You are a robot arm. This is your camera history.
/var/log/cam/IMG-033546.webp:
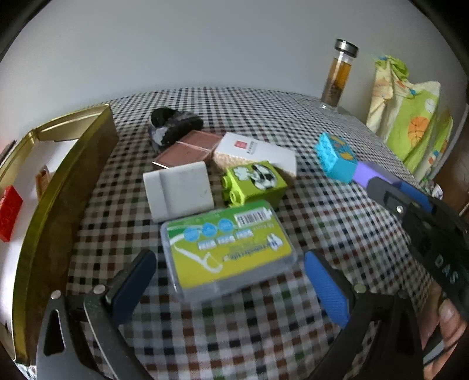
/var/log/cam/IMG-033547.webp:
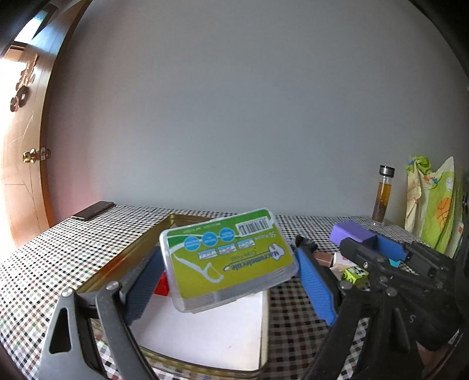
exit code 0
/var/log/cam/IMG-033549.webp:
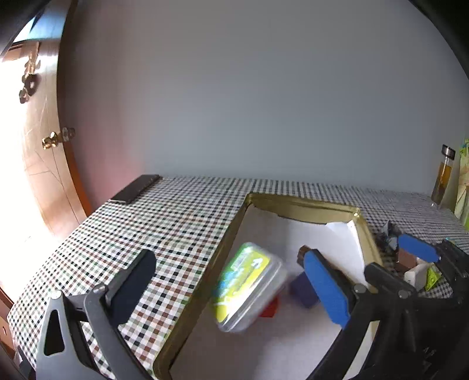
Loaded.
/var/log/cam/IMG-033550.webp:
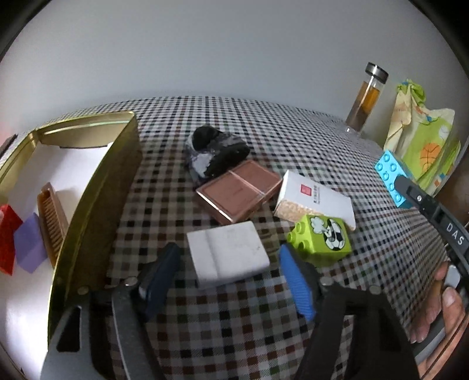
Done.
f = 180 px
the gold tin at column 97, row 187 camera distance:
8.9cm
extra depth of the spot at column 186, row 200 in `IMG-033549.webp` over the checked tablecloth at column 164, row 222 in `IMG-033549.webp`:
7.2cm
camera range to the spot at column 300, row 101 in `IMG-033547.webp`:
46.0cm
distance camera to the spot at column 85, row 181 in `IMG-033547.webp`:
54.0cm
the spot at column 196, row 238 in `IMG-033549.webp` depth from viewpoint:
27.1cm
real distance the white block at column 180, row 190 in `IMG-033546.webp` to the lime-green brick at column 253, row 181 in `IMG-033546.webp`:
5.2cm
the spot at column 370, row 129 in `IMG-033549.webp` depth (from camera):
33.5cm
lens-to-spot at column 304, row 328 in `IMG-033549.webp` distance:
13.2cm
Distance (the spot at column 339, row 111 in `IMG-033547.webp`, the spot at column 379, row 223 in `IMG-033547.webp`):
41.4cm
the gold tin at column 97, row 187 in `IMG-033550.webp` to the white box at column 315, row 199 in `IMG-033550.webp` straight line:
16.4cm
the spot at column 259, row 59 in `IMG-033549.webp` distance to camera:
32.4cm
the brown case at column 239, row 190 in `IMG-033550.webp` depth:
14.3cm
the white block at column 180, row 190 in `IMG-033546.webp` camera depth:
12.0cm
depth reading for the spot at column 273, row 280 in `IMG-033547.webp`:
9.2cm
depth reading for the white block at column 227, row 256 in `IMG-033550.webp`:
10.2cm
